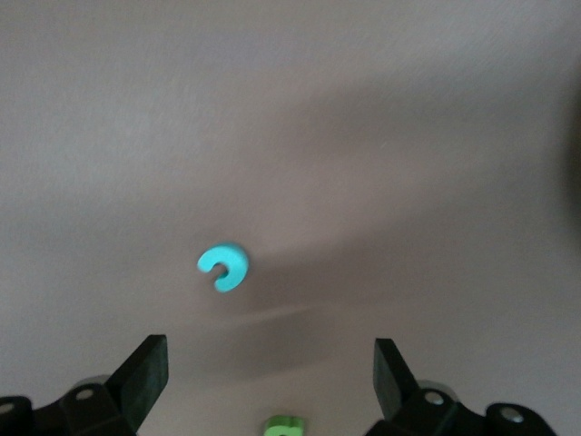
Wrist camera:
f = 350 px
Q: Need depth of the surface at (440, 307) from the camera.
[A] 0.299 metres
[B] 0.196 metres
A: B
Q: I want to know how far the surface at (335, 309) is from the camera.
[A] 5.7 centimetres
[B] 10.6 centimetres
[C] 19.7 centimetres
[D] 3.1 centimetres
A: C
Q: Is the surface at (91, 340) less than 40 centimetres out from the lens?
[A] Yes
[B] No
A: A
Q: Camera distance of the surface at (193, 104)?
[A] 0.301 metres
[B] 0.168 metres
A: B
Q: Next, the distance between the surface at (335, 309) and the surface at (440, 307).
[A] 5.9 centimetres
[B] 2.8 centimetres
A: A
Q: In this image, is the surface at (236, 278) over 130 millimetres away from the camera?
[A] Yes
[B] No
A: A
